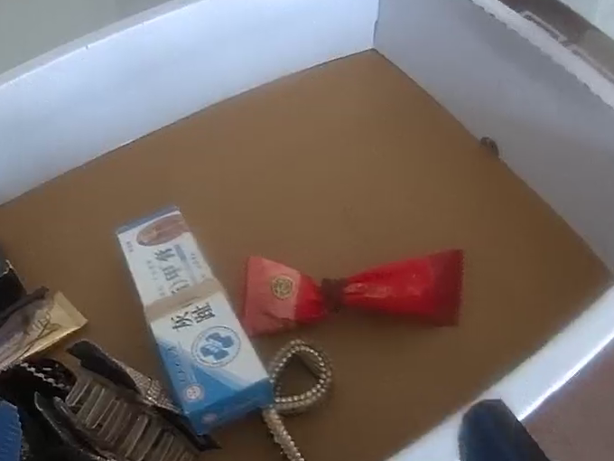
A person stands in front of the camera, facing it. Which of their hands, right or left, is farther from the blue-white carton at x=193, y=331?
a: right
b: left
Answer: b
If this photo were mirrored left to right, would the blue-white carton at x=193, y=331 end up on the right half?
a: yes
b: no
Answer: a
